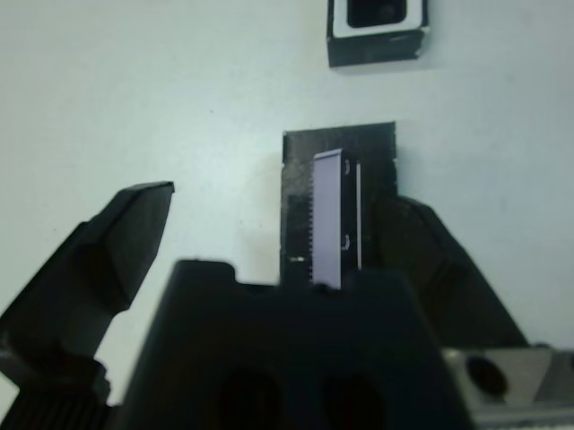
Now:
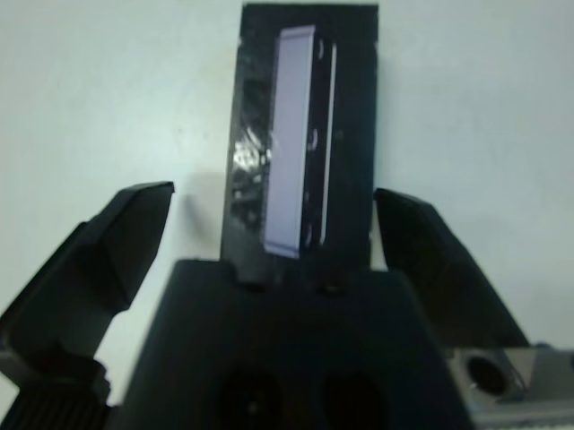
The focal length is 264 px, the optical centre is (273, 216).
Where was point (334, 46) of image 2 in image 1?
[358, 163]
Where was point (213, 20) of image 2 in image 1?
[259, 129]
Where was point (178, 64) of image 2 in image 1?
[236, 167]
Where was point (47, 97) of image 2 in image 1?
hidden
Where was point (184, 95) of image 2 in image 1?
[242, 192]
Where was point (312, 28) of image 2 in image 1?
[339, 148]
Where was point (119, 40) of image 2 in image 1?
[191, 152]
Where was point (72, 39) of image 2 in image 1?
[156, 153]
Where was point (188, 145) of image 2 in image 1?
[248, 233]
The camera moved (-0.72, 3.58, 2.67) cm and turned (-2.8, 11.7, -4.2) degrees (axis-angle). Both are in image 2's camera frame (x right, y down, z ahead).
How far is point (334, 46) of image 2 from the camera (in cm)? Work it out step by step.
In image 1: (358, 163)
Lens distortion: small
Corrected for the turn = (358, 163) rotated by (2.8, -11.7, 4.2) degrees = (306, 156)
Parallax in y = 156 − 46 = 110 px
Pixels from centre = 156 − 216 = -60 px
Depth = (focal length × move down − pixels from centre × move ahead) ÷ parallax = (264 × 3.58 − (-60) × 2.67) ÷ 110 = (945.12 − (-160.2)) ÷ 110 = 1105.32 ÷ 110 = 10.0 cm
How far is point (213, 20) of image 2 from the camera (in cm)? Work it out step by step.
In image 1: (259, 129)
Lens distortion: small
Corrected for the turn = (259, 129) rotated by (2.8, -11.7, 4.2) degrees = (210, 109)
Parallax in y = 109 − 20 = 89 px
Pixels from centre = 109 − 216 = -107 px
Depth = (focal length × move down − pixels from centre × move ahead) ÷ parallax = (264 × 3.58 − (-107) × 2.67) ÷ 89 = (945.12 − (-285.69)) ÷ 89 = 1230.81 ÷ 89 = 13.8 cm
